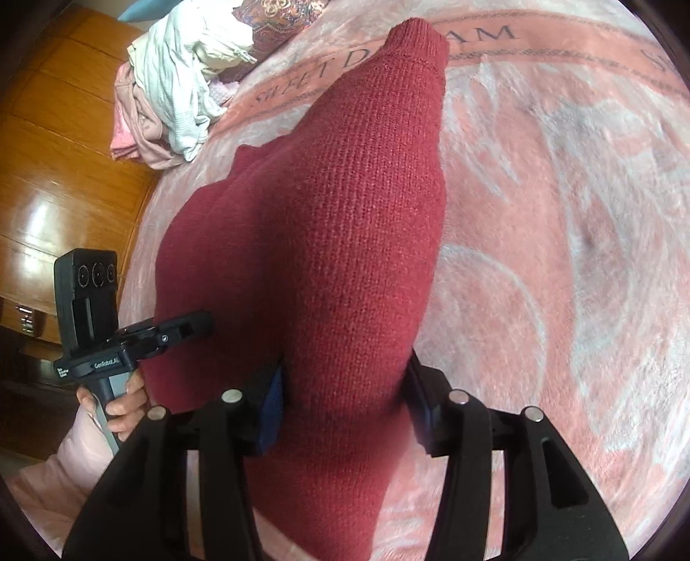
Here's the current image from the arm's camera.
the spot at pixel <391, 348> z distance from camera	9 centimeters
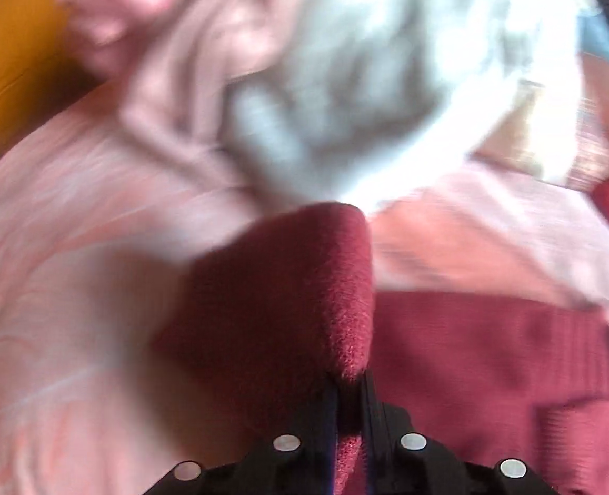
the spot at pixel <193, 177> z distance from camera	31 centimeters
